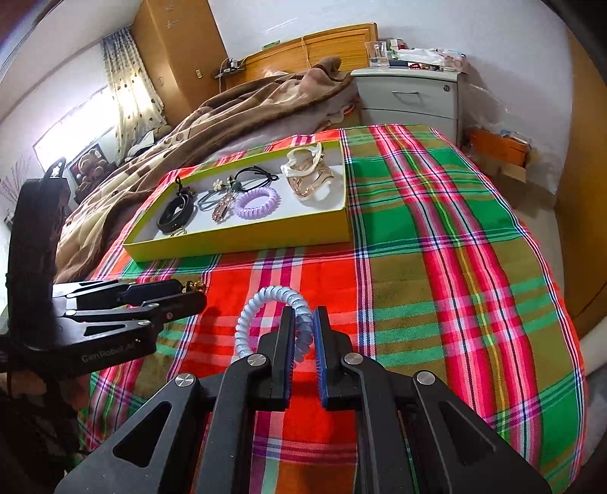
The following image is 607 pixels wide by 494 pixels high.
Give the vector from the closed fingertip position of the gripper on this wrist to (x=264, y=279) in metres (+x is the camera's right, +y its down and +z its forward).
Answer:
(-0.031, -0.018, 0.054)

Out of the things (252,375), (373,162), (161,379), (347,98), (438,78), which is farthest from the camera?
(347,98)

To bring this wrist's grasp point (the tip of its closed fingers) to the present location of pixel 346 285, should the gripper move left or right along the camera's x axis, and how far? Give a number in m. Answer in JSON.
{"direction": "right", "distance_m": 0.030}

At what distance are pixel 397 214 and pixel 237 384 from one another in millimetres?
183

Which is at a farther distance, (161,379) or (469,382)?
(161,379)

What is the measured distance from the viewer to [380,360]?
0.395 ft

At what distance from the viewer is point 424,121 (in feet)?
2.10

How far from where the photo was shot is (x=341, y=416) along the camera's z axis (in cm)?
10.4

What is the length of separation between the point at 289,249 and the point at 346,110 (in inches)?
33.13

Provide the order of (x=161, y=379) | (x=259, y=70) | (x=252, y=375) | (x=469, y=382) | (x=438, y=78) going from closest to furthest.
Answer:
(x=252, y=375) → (x=469, y=382) → (x=161, y=379) → (x=438, y=78) → (x=259, y=70)

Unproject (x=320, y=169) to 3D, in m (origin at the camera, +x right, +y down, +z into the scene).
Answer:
(0.019, -0.088, 0.229)

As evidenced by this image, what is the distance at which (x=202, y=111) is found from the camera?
1138 mm

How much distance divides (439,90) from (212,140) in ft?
2.42

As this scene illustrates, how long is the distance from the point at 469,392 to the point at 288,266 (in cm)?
15.8

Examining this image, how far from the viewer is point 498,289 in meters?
0.12

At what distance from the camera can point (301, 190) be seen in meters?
0.23

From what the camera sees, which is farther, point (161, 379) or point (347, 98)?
point (347, 98)

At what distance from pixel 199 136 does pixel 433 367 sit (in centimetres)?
71.8

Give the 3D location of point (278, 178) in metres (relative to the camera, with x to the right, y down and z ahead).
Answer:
(-0.030, -0.099, 0.289)

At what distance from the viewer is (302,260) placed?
0.610 feet

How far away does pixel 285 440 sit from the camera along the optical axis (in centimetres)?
9.9

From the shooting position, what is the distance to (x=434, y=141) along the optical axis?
0.28m

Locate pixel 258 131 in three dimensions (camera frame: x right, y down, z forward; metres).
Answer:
(-0.122, -0.351, 0.592)

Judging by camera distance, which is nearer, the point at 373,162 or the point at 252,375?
the point at 252,375

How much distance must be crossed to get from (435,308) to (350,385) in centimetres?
9.5

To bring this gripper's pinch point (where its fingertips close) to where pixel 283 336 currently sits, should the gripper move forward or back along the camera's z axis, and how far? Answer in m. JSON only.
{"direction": "back", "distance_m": 0.038}

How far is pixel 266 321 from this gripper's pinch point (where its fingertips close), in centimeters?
4.0
